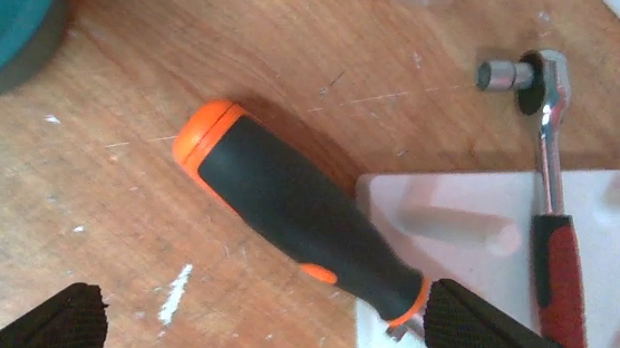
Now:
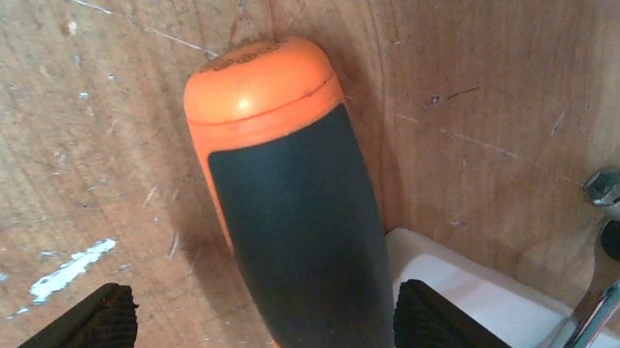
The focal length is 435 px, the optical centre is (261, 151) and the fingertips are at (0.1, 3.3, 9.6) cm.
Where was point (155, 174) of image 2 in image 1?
[191, 213]
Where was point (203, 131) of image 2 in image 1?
[187, 162]
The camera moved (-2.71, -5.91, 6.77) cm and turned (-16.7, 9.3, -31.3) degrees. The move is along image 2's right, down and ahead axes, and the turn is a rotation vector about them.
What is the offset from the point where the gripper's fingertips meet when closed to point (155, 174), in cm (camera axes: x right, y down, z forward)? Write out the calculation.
Same point in image 1: (191, 213)
Lens distortion: small
With the camera's turn undone = (191, 213) rotated by (16.7, -9.3, 31.3) degrees = (129, 23)
Shift in y = 23 - 174 = -151 px
Pixels from centre = 23 - 151 = -128 px
Depth = (focal length * move down - pixels from centre * move ahead) / shift = (435 * (-5.91) - (-128) * 6.77) / (-151) = (-2570.85 - (-866.56)) / (-151) = -1704.29 / (-151) = 11.3 cm
Right of the camera = (x - centre x) * depth / focal length = (155 - 261) * 11.3 / 435 = -2.8 cm
Down from the camera = (y - centre y) * depth / focal length = (174 - 151) * 11.3 / 435 = 0.6 cm
From the fingertips = (right, down, depth) - fingertips = (-2.8, 0.6, 11.3) - (0.1, 3.3, 9.6) = (-2.9, -2.7, 1.7) cm
If I closed now, would that point be between the fingertips? no
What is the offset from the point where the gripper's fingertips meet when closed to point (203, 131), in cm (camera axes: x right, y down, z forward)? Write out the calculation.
Same point in image 1: (187, 162)
Lens distortion: small
With the camera's turn undone = (187, 162) rotated by (16.7, -9.3, 31.3) degrees = (151, -29)
Shift in y = -29 - 131 = -160 px
Pixels from centre = -29 - 151 = -180 px
Depth = (focal length * move down - pixels from centre * move ahead) / shift = (435 * (-5.91) - (-180) * 6.77) / (-160) = (-2570.85 - (-1218.6)) / (-160) = -1352.25 / (-160) = 8.5 cm
Right of the camera = (x - centre x) * depth / focal length = (203 - 261) * 8.5 / 435 = -1.1 cm
Down from the camera = (y - centre y) * depth / focal length = (131 - 151) * 8.5 / 435 = -0.4 cm
From the fingertips = (right, down, depth) - fingertips = (-1.1, -0.4, 8.5) - (0.1, 3.3, 9.6) = (-1.2, -3.7, -1.1) cm
If I closed now, would that point be between the fingertips? no
